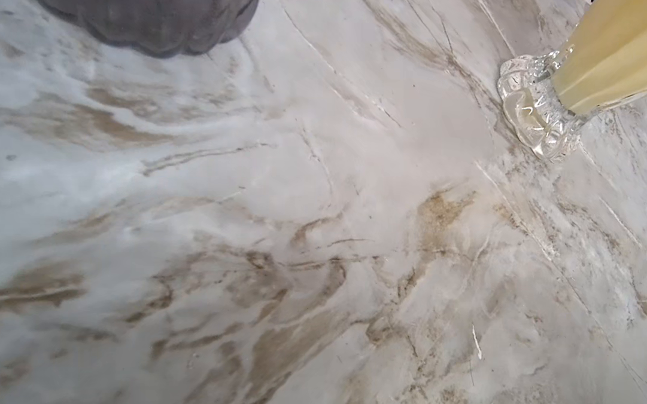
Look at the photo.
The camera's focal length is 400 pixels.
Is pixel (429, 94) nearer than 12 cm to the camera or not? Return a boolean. false
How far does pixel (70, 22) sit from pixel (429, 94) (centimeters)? 18.6 cm
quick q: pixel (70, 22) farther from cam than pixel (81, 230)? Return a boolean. true
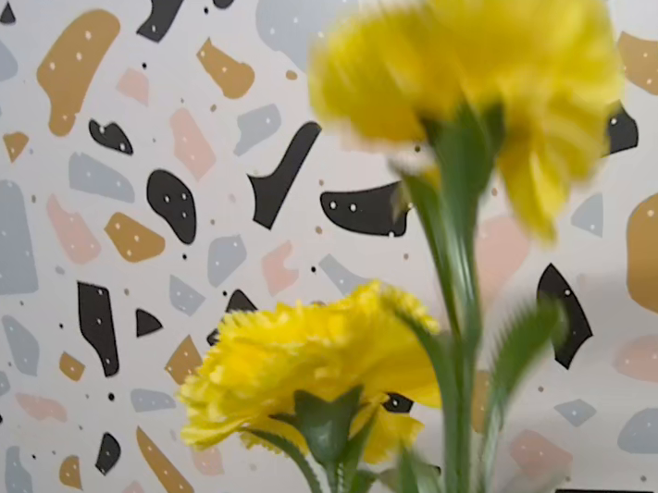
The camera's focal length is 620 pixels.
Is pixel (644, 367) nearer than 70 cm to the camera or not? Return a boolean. true
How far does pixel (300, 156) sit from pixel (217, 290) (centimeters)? 9.3 cm
